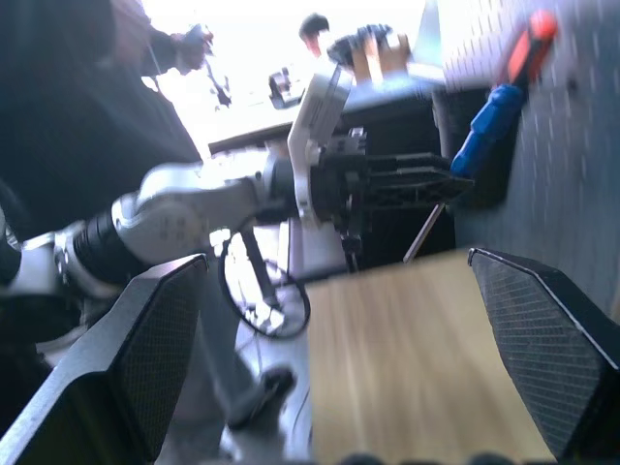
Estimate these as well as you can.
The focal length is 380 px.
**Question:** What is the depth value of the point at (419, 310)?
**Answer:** 50.3 centimetres

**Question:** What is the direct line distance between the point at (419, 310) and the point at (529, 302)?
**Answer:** 44.6 centimetres

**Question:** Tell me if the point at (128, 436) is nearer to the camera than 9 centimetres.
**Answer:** Yes

